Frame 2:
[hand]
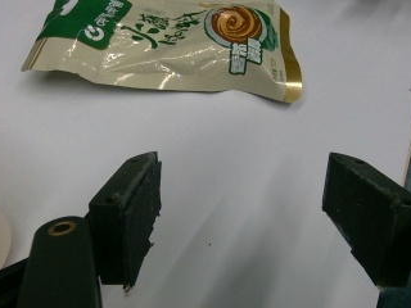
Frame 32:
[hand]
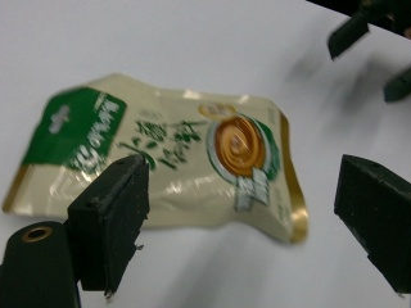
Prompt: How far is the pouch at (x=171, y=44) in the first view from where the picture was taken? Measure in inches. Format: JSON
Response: {"result_in": 7.8}

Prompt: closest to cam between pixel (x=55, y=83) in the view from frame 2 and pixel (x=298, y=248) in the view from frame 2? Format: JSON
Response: {"result": "pixel (x=298, y=248) in the view from frame 2"}

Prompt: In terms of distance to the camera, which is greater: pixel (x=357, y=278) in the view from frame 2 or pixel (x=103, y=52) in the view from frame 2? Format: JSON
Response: {"result": "pixel (x=103, y=52) in the view from frame 2"}

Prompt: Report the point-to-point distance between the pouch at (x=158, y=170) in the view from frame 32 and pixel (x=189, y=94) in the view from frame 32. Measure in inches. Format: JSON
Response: {"result_in": 3.6}

